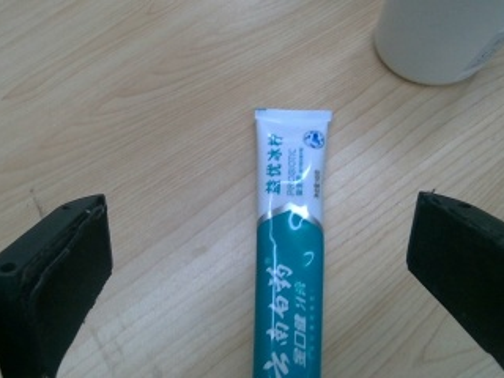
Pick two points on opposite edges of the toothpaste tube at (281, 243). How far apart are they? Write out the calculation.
Physical size: about 3.4 cm
Edge pixels: (258, 243), (324, 243)
Apparent size = 324 - 258 = 66 px
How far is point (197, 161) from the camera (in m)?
0.21
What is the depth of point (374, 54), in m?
0.23
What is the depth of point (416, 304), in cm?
17.5
